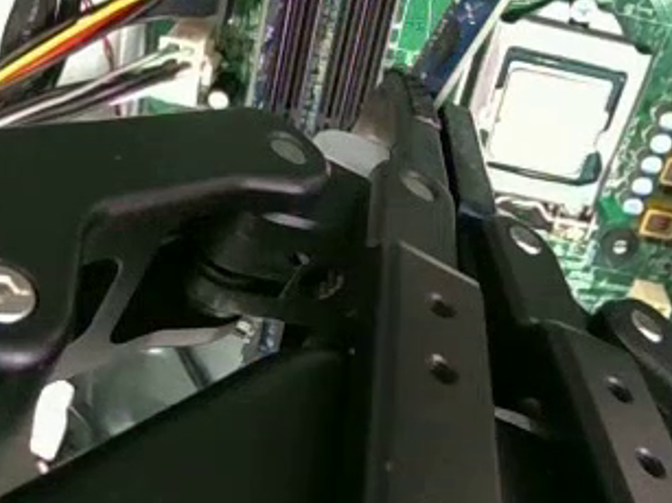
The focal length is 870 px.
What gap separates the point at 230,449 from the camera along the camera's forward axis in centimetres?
7.6

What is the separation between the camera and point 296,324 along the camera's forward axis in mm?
117

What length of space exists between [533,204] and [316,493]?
0.204m

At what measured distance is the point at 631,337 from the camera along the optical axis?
12.0cm

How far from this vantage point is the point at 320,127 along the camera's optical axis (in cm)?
25.7

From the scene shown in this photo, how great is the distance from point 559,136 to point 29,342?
0.205m

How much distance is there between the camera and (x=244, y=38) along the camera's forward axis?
251 millimetres

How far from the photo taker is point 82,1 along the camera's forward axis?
0.205m

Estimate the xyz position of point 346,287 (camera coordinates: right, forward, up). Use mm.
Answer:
(1, 108, -4)

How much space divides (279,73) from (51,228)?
173mm

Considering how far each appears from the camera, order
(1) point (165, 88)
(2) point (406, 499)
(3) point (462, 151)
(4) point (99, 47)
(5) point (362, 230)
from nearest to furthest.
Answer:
(2) point (406, 499) < (5) point (362, 230) < (3) point (462, 151) < (1) point (165, 88) < (4) point (99, 47)

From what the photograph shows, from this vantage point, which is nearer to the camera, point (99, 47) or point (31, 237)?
point (31, 237)

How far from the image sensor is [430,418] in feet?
0.259

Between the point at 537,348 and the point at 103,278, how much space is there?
5.2 cm

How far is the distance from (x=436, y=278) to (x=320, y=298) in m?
0.021

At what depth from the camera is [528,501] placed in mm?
87

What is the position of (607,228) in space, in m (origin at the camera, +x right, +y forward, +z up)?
(0.086, 0.274, 0.007)

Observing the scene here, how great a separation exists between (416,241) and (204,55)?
142mm

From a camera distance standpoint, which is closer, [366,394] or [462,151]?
[366,394]

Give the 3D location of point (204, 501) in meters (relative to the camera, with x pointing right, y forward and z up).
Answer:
(-0.010, 0.070, -0.020)

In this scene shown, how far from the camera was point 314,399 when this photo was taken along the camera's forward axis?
0.087m

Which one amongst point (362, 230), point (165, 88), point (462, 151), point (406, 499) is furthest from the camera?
point (165, 88)
